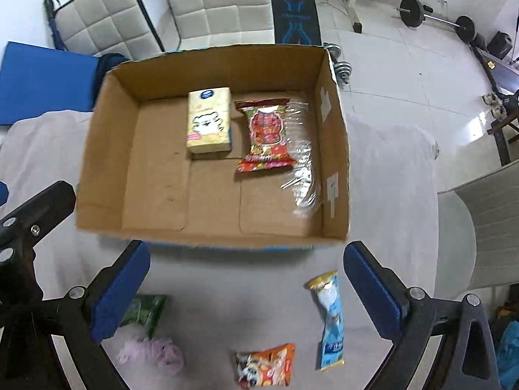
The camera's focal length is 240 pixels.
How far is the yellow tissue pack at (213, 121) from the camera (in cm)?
35.2
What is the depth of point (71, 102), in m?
0.651
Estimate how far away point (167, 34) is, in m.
0.834
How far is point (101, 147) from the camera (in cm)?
29.8
